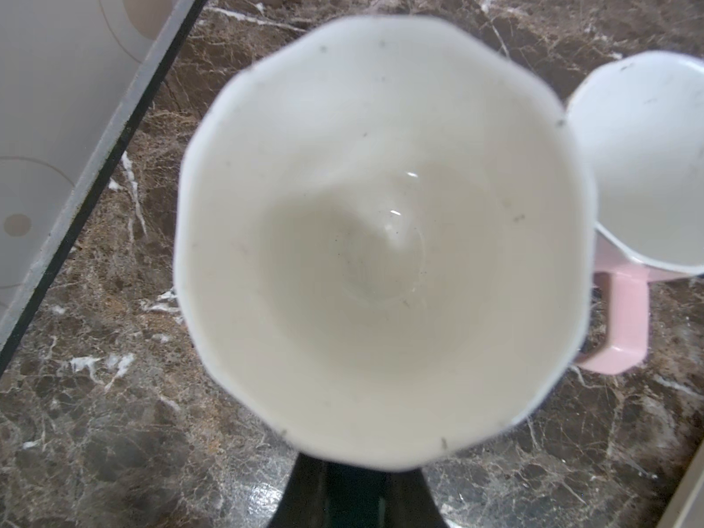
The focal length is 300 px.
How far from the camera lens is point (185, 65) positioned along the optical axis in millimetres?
251

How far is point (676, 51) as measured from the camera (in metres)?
0.250

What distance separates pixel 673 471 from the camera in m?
0.192

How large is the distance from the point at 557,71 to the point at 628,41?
70 millimetres

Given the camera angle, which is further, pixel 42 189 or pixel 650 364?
pixel 42 189

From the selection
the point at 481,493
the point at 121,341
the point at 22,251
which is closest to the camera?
the point at 481,493

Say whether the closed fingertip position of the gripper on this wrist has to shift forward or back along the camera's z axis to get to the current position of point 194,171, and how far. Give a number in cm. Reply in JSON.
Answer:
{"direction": "back", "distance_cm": 3.5}

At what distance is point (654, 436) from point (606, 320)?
15.8 cm

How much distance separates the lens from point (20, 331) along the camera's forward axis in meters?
0.215

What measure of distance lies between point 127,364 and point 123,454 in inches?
2.14

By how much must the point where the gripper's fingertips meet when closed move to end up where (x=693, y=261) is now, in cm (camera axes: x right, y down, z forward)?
(12.6, -5.2, 1.4)

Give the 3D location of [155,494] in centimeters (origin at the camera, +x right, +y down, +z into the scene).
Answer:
(-12.9, 14.1, 19.3)

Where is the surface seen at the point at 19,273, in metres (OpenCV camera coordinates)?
(-0.278, 0.008, 0.247)

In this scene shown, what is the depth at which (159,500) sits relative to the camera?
0.631 feet

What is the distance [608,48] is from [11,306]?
0.515 m

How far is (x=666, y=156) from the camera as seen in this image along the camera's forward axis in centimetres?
13.4

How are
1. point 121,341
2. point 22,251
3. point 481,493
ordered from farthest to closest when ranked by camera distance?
point 22,251 > point 121,341 > point 481,493

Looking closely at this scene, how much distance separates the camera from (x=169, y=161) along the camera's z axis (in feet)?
0.771

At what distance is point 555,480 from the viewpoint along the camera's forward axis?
0.629 feet

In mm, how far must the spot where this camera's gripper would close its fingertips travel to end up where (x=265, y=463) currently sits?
137

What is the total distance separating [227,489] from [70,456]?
10.9cm

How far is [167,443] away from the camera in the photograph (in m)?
0.198

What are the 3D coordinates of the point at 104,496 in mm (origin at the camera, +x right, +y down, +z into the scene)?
(-162, 143, 193)

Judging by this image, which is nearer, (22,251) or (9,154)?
(9,154)

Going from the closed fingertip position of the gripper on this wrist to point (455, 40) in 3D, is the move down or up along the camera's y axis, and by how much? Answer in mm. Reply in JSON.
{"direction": "up", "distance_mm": 89}

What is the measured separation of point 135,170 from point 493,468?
1.085ft

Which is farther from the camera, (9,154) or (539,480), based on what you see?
(9,154)
